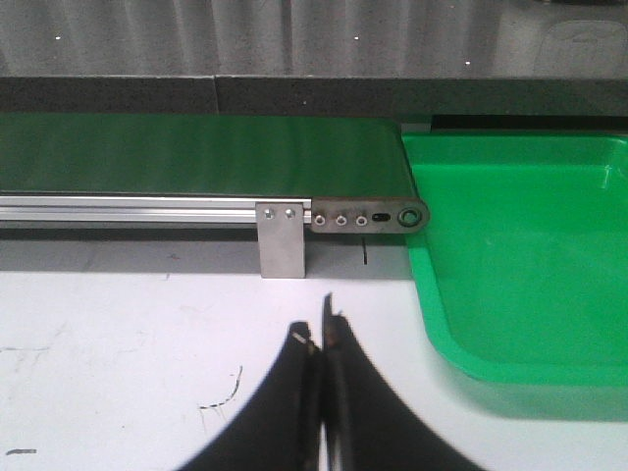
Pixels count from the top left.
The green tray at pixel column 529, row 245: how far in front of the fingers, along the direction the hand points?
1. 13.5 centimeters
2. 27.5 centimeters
2.
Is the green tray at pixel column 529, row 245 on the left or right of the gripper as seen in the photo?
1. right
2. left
1.
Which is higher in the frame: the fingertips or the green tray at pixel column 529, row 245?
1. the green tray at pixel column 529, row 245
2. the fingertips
1.
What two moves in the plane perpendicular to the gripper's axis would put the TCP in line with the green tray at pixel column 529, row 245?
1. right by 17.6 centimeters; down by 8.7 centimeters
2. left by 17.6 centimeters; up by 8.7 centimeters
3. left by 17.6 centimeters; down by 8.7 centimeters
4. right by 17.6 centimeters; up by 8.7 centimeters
1.
